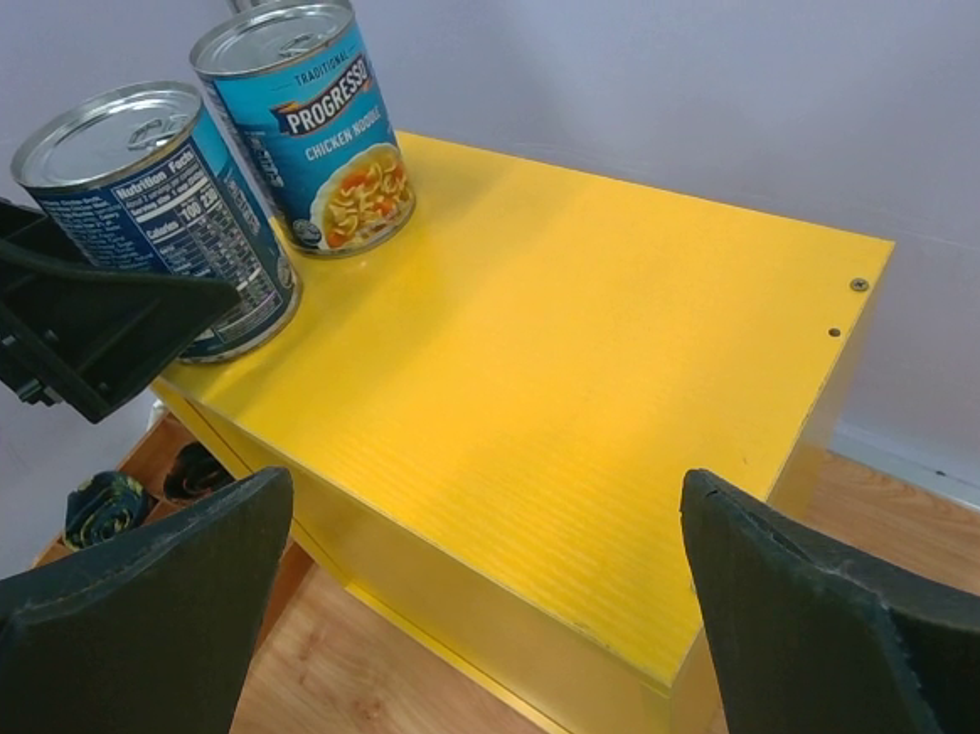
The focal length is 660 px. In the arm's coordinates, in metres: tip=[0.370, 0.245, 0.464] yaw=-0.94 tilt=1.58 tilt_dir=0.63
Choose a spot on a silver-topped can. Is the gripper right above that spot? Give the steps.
Silver-topped can: pixel (137, 175)
Where the gripper would land: (542, 646)
Gap right in the picture ≈ -0.149 m
Gap up in the picture ≈ 0.161 m
Picture right, in the arm's axes = (cos(yaw), sin(yaw)) = (cos(-0.94), sin(-0.94)) = (0.590, -0.808)
Picture up, in the arm's axes = (-sin(yaw), cos(yaw)) = (0.808, 0.590)
Move = gap right · picture right + gap up · picture up = -0.149 · (0.590, -0.808) + 0.161 · (0.808, 0.590) = (0.042, 0.215) m
Goal = tip + move = (0.370, 0.245) + (0.042, 0.215) = (0.412, 0.460) m
Distance to move = √(0.042² + 0.215²) = 0.219 m
Lined up (within 0.02 m)? 0.219 ≥ 0.02, so no
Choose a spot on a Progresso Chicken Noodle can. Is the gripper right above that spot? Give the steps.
Progresso Chicken Noodle can: pixel (287, 71)
Where the gripper would land: (542, 646)
Gap right in the picture ≈ -0.098 m
Gap up in the picture ≈ 0.232 m
Picture right, in the arm's axes = (cos(yaw), sin(yaw)) = (cos(-0.94), sin(-0.94)) = (0.590, -0.808)
Picture up, in the arm's axes = (-sin(yaw), cos(yaw)) = (0.808, 0.590)
Move = gap right · picture right + gap up · picture up = -0.098 · (0.590, -0.808) + 0.232 · (0.808, 0.590) = (0.130, 0.216) m
Goal = tip + move = (0.370, 0.245) + (0.130, 0.216) = (0.500, 0.461) m
Distance to move = √(0.130² + 0.216²) = 0.252 m
Lined up (within 0.02 m)? 0.252 ≥ 0.02, so no
